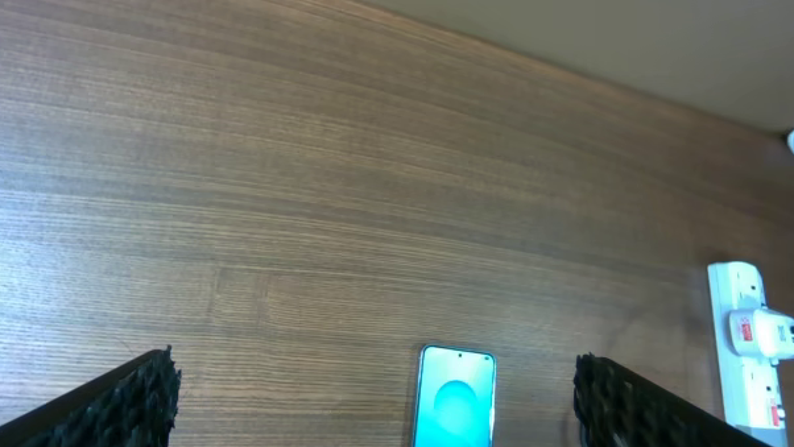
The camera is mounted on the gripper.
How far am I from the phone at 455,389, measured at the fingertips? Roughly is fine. The phone at 455,389 is 0.29 m away.
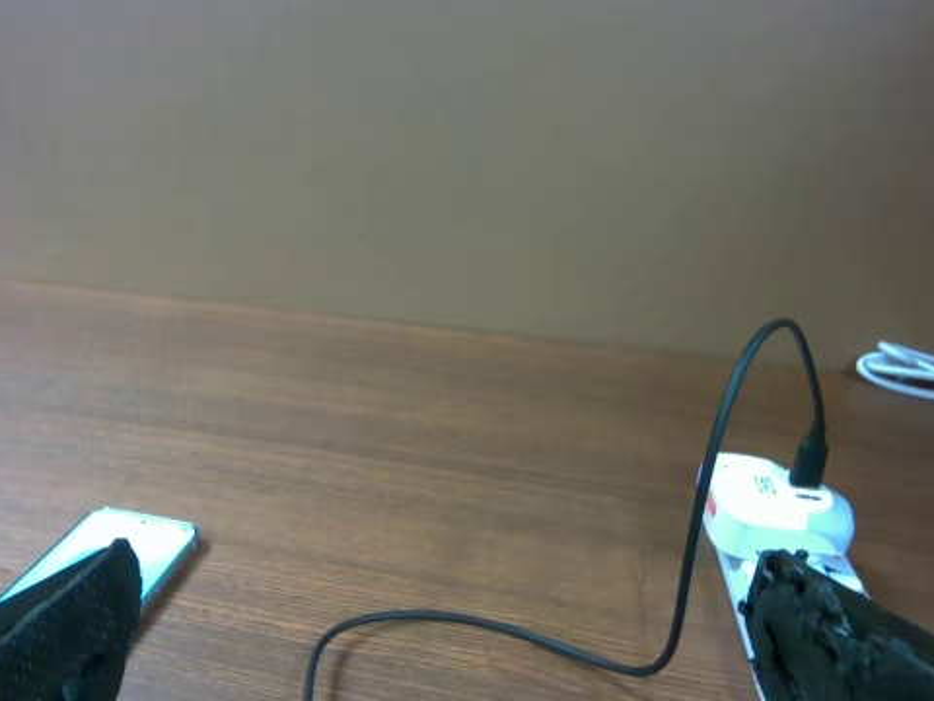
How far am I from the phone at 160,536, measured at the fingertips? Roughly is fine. The phone at 160,536 is 0.30 m away.
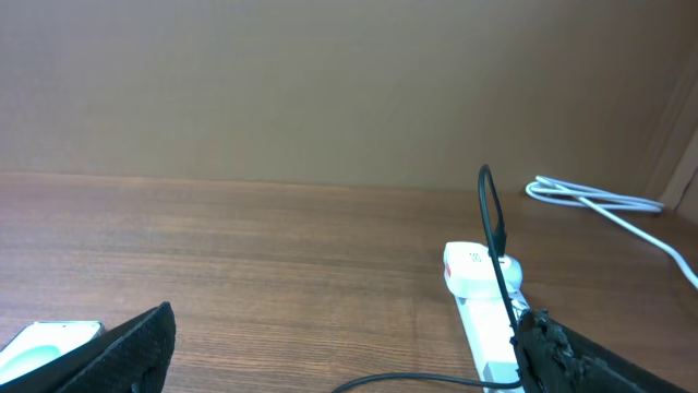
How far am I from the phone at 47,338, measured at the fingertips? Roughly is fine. The phone at 47,338 is 0.35 m away.
